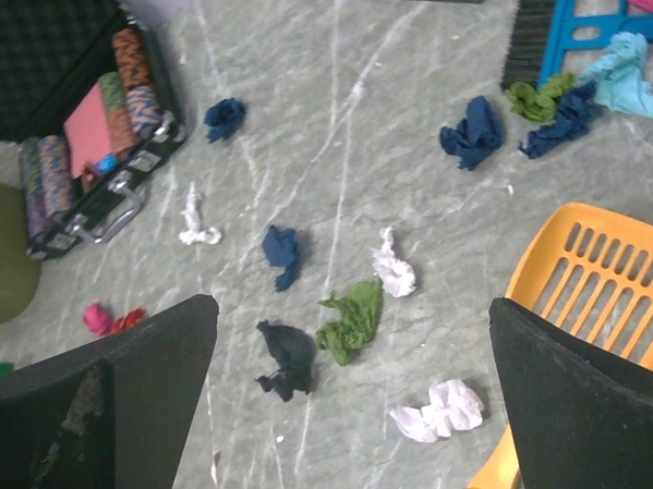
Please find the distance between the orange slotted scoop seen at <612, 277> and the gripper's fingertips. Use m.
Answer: ~0.228m
